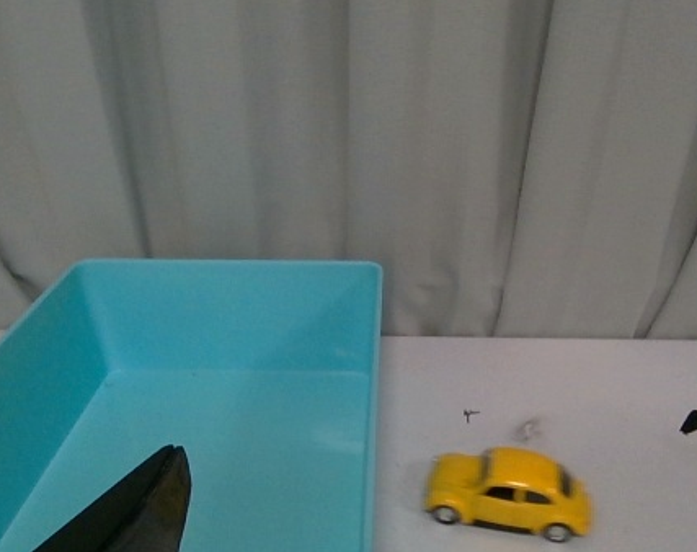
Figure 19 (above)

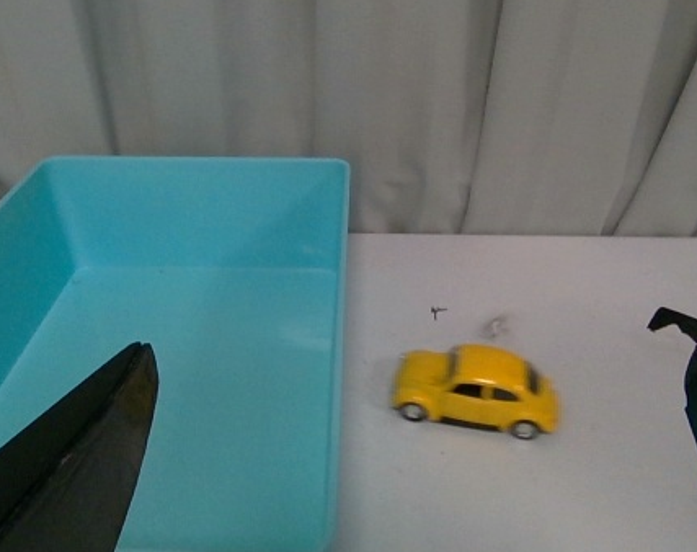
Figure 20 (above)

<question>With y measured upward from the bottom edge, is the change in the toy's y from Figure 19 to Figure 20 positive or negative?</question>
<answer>positive</answer>
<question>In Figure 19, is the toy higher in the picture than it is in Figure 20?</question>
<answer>no</answer>
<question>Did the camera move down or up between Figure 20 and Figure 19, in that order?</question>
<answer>up</answer>
